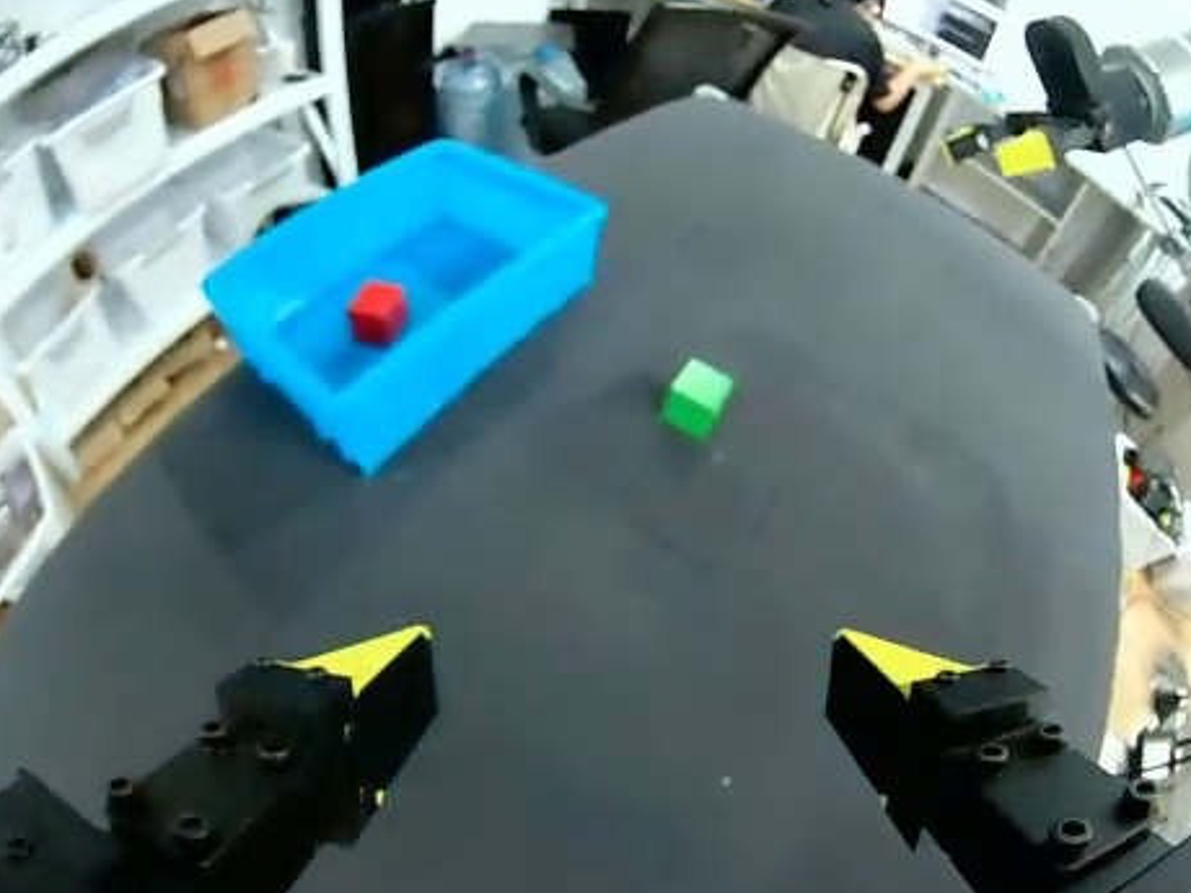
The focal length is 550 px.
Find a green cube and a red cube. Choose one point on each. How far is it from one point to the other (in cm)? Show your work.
Green cube: pixel (697, 397), depth ≈ 31.7 cm
Red cube: pixel (381, 301), depth ≈ 31.8 cm
Offset in the image plane ≈ 20.9 cm
Depth offset = 31.8 - 31.7 = 0.1 cm
Total distance = sqrt(offset in the image plane^2 + depth offset^2) = sqrt(20.9^2 + 0.1^2) = 20.9 cm
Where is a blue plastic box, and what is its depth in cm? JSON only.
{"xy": [490, 242], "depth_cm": 41.0}
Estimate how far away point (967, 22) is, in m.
1.65
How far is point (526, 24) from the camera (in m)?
1.63
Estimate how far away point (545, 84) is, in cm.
107.5
